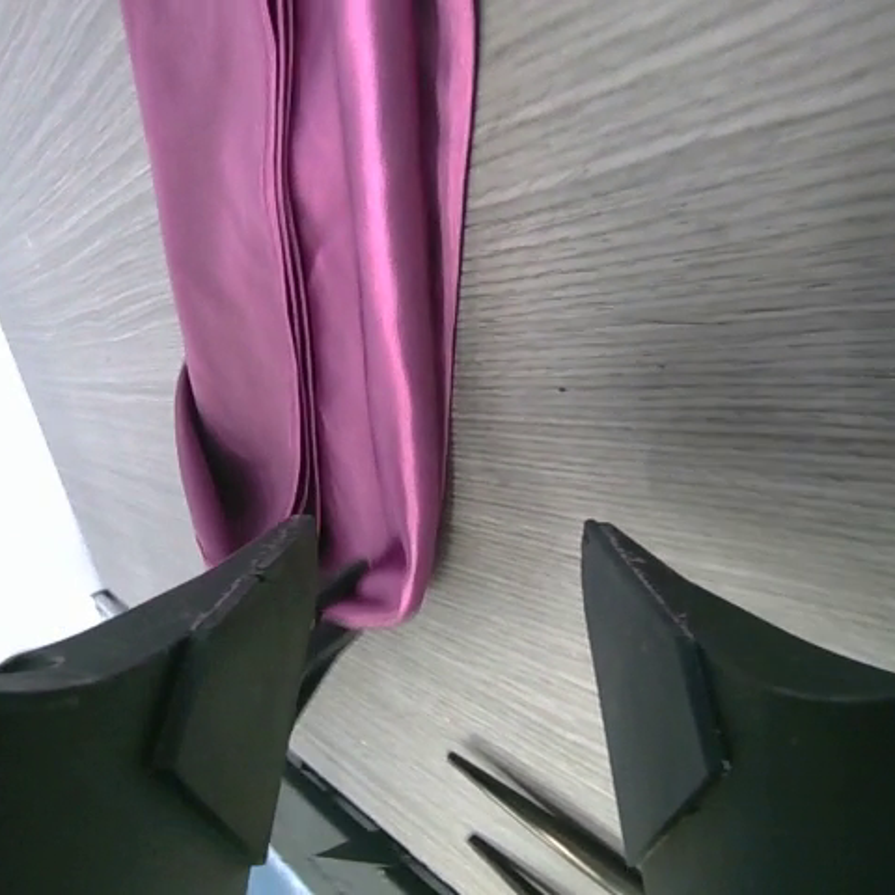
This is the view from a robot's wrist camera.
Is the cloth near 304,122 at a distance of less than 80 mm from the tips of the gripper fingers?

No

